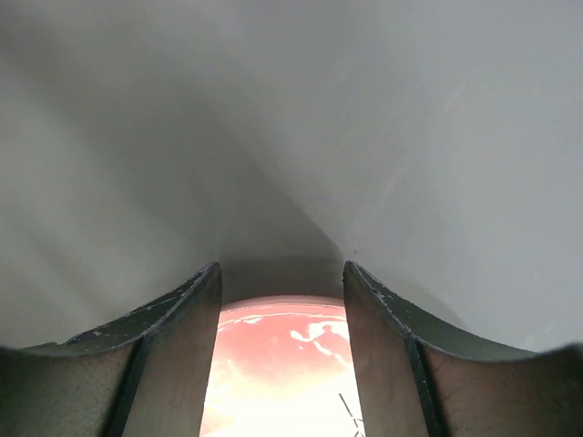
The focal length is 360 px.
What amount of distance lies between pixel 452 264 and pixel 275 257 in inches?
3.09

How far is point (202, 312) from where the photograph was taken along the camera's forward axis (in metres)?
0.115

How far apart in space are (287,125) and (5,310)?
14.6cm

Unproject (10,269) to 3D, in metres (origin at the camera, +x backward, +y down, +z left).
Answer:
(-0.150, 0.020, 0.120)

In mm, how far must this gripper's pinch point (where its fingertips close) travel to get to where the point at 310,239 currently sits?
17

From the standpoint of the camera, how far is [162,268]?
15.3 cm

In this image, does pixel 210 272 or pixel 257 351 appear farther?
pixel 257 351

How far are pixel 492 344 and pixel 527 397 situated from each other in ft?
0.107

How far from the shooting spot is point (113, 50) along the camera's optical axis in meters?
0.131

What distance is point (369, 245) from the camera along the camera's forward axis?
155 millimetres

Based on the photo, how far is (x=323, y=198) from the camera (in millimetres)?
148

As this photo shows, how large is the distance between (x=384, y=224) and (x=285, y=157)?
51 millimetres

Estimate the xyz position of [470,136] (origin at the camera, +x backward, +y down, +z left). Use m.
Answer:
(-0.145, -0.035, -0.073)

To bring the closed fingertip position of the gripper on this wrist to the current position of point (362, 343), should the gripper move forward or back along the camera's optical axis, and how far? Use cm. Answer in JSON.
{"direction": "back", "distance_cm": 3.6}

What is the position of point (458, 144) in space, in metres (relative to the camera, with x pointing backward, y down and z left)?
(-0.145, -0.032, -0.069)

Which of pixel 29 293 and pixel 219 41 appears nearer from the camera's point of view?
pixel 219 41

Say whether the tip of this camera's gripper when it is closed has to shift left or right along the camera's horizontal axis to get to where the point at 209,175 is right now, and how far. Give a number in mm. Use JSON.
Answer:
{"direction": "left", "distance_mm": 30}

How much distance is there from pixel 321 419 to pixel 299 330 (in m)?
0.052

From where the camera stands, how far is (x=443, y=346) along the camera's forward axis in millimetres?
68

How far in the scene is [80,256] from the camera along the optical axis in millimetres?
150

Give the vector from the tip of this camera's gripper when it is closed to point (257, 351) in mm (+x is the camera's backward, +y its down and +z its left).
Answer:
(-12, 39, 12)

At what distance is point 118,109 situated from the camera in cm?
13.7

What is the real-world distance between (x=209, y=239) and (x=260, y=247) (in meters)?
0.022

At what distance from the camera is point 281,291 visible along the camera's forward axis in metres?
0.158
